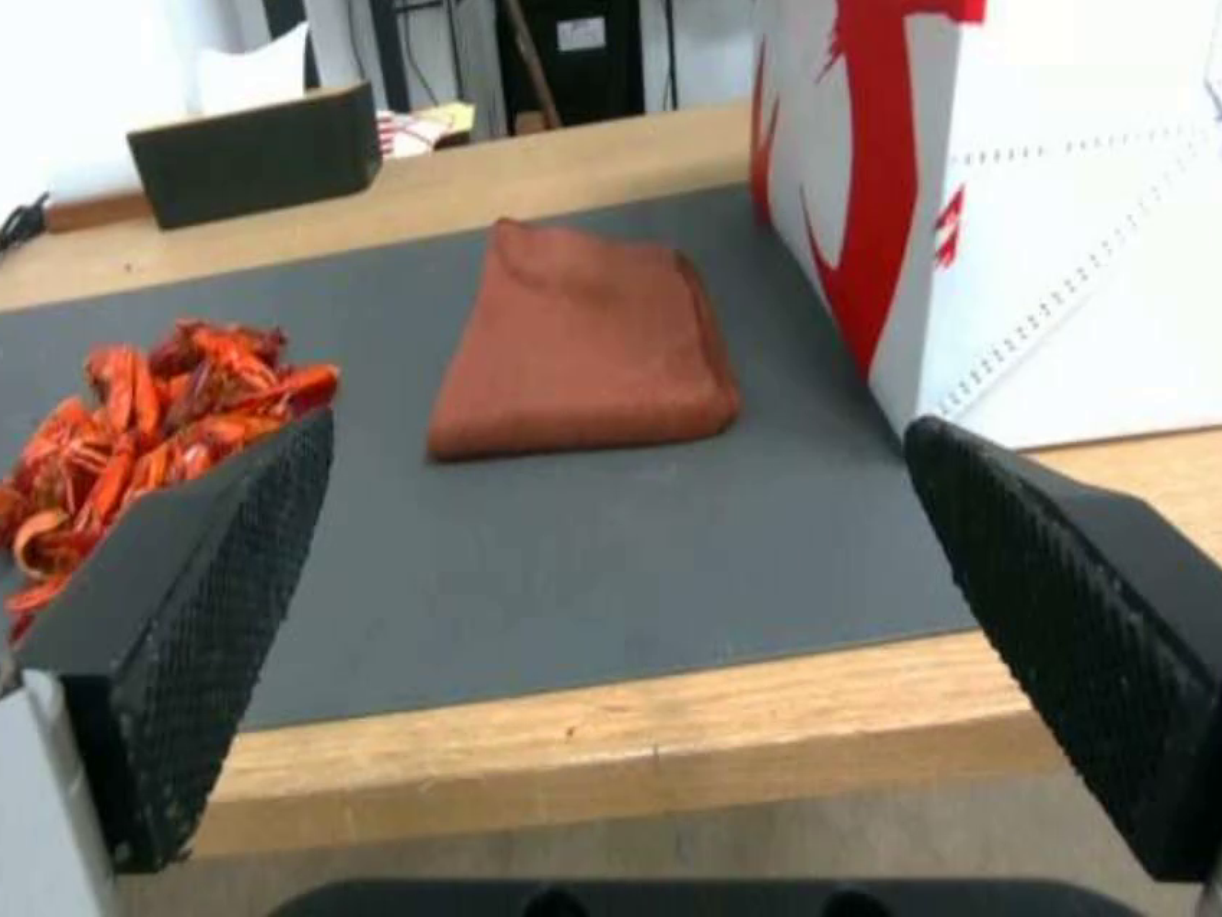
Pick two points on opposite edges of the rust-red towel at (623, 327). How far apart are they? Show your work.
Physical size ≈ 13.8 cm
Edge pixels: (461, 340), (714, 320)
Apparent size = sqrt((714 - 461)^2 + (340 - 320)^2) = 254 px
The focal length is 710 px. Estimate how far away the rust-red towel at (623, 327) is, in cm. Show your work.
Depth = focal length * physical size / apparent size = 710 * 13.8 / 254 = 38.6 cm
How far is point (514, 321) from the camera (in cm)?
39.7
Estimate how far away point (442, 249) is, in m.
0.571
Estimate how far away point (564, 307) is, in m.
0.412
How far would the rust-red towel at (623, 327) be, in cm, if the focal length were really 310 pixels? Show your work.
Depth = focal length * physical size / apparent size = 310 * 13.8 / 254 = 16.8 cm
